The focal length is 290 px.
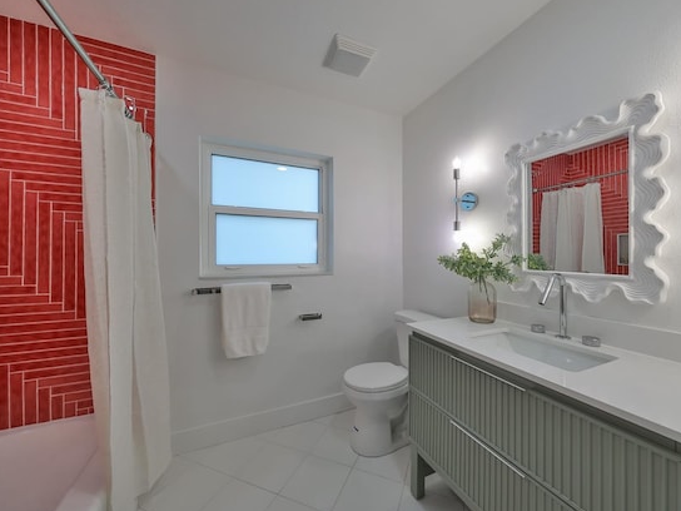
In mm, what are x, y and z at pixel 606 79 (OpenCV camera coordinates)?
(1072, -706, 1090)

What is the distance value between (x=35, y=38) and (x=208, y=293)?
61.3 inches

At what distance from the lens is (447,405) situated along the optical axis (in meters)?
1.24

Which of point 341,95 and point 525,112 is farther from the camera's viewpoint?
point 341,95

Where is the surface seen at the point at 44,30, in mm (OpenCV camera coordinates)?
(-1512, -1159, 1576)

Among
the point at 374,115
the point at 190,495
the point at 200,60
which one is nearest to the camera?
the point at 190,495

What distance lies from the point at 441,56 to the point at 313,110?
2.98 ft

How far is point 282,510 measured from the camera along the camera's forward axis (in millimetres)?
1381

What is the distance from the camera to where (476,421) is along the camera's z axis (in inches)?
43.0

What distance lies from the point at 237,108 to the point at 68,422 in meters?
1.95

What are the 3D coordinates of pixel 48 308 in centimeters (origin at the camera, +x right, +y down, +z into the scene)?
(-150, 27, 161)

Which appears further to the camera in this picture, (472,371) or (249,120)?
(249,120)

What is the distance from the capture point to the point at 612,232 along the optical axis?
1.08 meters

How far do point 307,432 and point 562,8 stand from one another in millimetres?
2710

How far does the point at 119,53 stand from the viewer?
170cm

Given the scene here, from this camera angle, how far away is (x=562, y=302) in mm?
1195

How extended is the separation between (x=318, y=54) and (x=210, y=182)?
1.03m

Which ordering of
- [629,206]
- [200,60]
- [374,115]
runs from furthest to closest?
1. [374,115]
2. [200,60]
3. [629,206]

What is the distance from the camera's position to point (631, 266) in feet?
3.34

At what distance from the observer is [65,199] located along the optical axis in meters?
1.62

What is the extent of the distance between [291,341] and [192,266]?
82 cm

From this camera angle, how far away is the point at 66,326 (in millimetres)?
1645

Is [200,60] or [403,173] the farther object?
[403,173]
